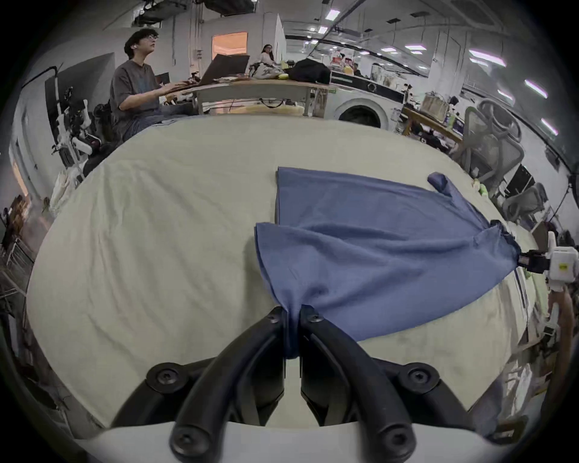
> What distance is the surface at (265,141) from the camera at? Roughly is fine. Reply in plain English.
Maybe 44cm.
> What's the as-the-crow-flies distance from the surface at (215,188) to the surface at (265,141)? Roughly is fine. Reply in plain English.
Somewhere around 24cm.
> Am I right that the surface at (327,91) is closer to the camera than the surface at (232,121), or not? True or false?
False
> In terms of distance from the camera, does the surface at (275,197) exceed the surface at (237,317)? True or false?
True
> Who's farther from the camera here, the surface at (289,260) or the surface at (215,188)? Reply in plain English.
That's the surface at (215,188).
> Any idea how far the surface at (237,317) is from the surface at (289,260)? Roughly is fine. Reply in plain English.
Just about 8cm.
